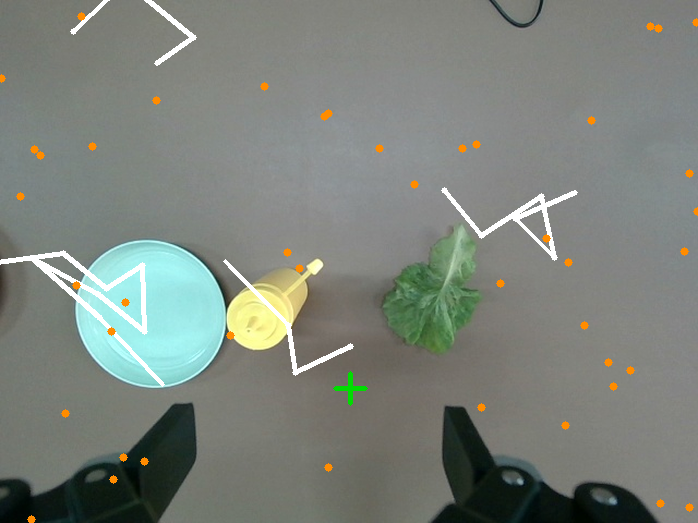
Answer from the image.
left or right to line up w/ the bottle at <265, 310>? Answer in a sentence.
The side of the gripper that the bottle at <265, 310> is on is the left.
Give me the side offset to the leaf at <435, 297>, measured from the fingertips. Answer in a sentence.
The TCP must translate sideways to align with the leaf at <435, 297>, by 12.5 cm right.
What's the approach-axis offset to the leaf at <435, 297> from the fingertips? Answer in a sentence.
The fingertips would draw even with the leaf at <435, 297> after a forward move of 39.2 cm.
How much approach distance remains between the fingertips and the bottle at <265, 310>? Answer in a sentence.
The forward offset of the bottle at <265, 310> from the gripper's fingertips along the gripper's pointing direction is 23.5 cm.
